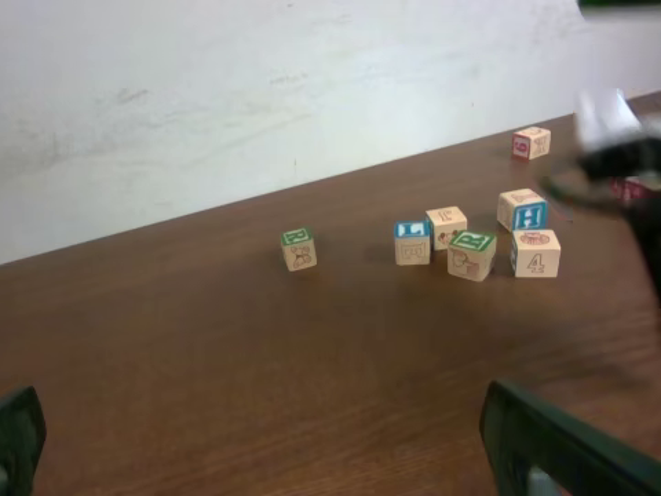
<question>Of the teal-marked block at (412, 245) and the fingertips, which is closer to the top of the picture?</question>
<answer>the teal-marked block at (412, 245)</answer>
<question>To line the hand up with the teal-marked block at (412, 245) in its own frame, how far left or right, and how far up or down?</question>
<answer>right by 135 millimetres and down by 106 millimetres</answer>
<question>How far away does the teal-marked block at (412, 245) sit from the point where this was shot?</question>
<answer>~412 millimetres</answer>
